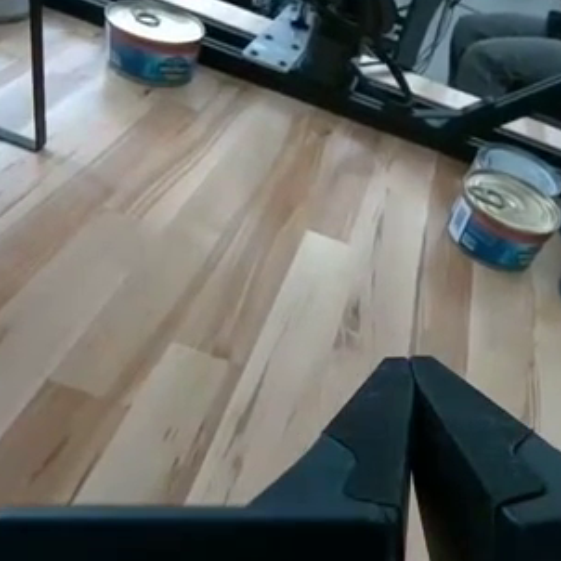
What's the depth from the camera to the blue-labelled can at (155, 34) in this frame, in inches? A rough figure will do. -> 21 in
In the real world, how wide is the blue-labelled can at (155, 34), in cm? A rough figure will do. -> 8 cm
